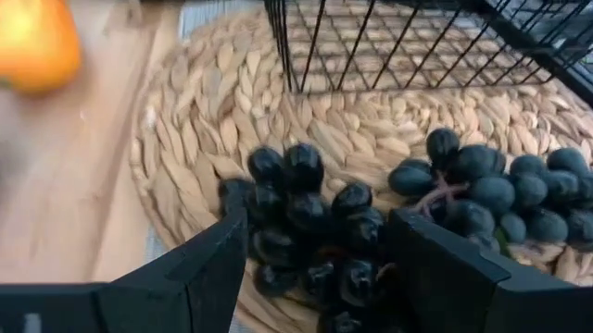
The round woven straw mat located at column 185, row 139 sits 192 mm from the camera.
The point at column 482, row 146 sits 156 mm from the camera.
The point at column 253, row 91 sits 227 mm from the camera.
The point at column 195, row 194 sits 168 mm from the camera.
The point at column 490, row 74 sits 276 mm from the camera.
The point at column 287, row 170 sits 133 mm from the camera.
